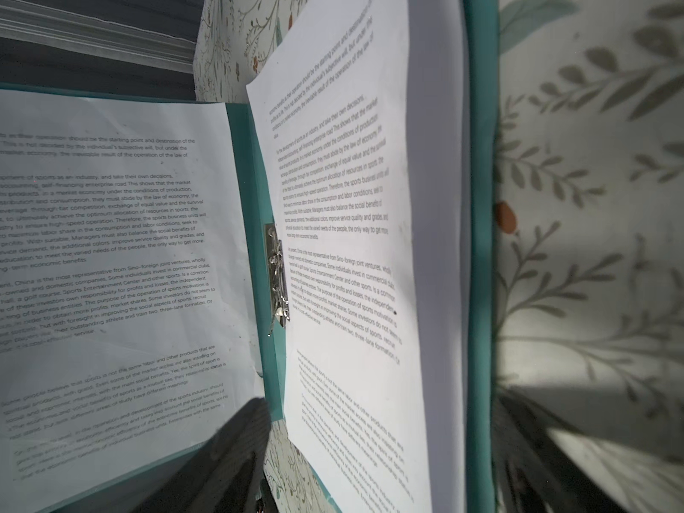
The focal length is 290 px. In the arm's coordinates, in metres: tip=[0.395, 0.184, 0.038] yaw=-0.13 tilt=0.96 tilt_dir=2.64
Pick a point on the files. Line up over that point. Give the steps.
Files: at (350, 222)
Where the gripper would land: (426, 387)
Gap right in the image: about -0.051 m
Gap up in the image: about 0.054 m
Image right, in the arm's axes = (cos(yaw), sin(yaw)) = (cos(-0.13), sin(-0.13)) = (0.992, -0.130)
Image up, in the arm's axes = (-sin(yaw), cos(yaw)) = (0.130, 0.992)
Move = gap right * image right + gap up * image up = -0.051 * (0.992, -0.130) + 0.054 * (0.130, 0.992) = (-0.044, 0.060) m
Target = tip + move = (0.395, 0.184) + (-0.044, 0.060) = (0.351, 0.244) m
Length of the move = sqrt((-0.044)^2 + 0.060^2) = 0.074 m
Already lined up (within 0.02 m)? 0.074 >= 0.02, so no
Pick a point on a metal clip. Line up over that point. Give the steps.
Metal clip: at (277, 274)
Where the gripper would land: (426, 387)
Gap right in the image: about -0.180 m
Gap up in the image: about 0.005 m
Image right, in the arm's axes = (cos(yaw), sin(yaw)) = (cos(-0.13), sin(-0.13)) = (0.992, -0.130)
Image up, in the arm's axes = (-sin(yaw), cos(yaw)) = (0.130, 0.992)
Move = gap right * image right + gap up * image up = -0.180 * (0.992, -0.130) + 0.005 * (0.130, 0.992) = (-0.178, 0.028) m
Target = tip + move = (0.395, 0.184) + (-0.178, 0.028) = (0.217, 0.212) m
Length of the move = sqrt((-0.178)^2 + 0.028^2) = 0.180 m
Already lined up (within 0.02 m)? 0.180 >= 0.02, so no
